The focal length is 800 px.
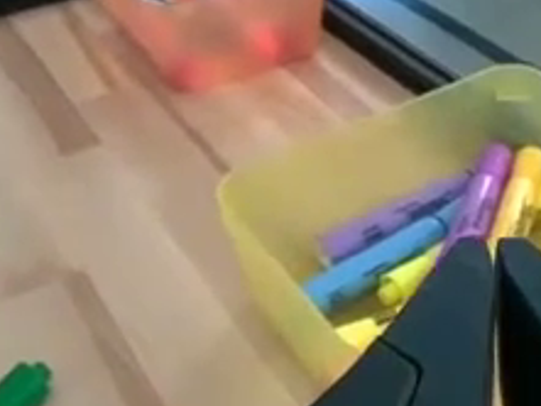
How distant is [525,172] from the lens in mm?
387

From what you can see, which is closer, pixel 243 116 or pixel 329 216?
pixel 329 216

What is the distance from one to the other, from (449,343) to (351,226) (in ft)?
1.063

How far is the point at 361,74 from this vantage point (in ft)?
1.758

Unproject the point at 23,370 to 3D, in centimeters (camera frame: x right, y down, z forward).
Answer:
(-9.6, 6.6, 35.2)

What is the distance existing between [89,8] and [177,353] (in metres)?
0.361

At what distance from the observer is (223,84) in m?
0.540

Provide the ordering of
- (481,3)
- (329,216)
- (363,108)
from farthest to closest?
(481,3) > (363,108) > (329,216)

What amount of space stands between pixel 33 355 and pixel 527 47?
2021 millimetres

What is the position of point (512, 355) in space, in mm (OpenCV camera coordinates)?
(28, 18, 89)

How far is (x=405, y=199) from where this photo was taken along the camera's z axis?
40.9 centimetres

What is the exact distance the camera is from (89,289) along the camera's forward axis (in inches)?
15.93

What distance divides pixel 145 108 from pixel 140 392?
0.719ft

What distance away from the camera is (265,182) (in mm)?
367

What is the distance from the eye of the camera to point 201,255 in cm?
41.5

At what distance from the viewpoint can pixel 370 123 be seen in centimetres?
38.3

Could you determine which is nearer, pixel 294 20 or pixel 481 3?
pixel 294 20
